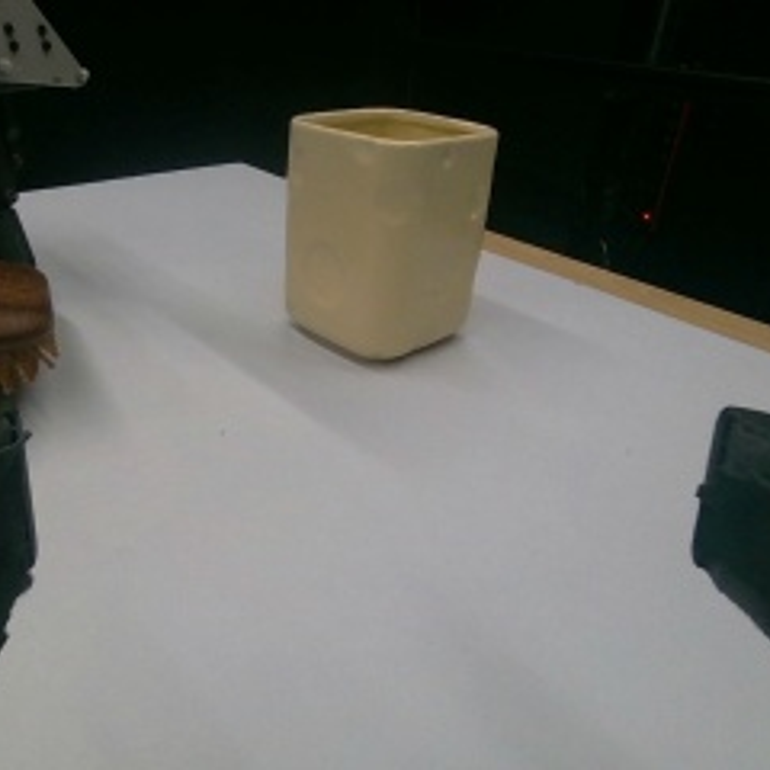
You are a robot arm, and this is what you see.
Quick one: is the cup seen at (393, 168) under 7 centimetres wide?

no

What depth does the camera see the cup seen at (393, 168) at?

About 30.3 centimetres from the camera.

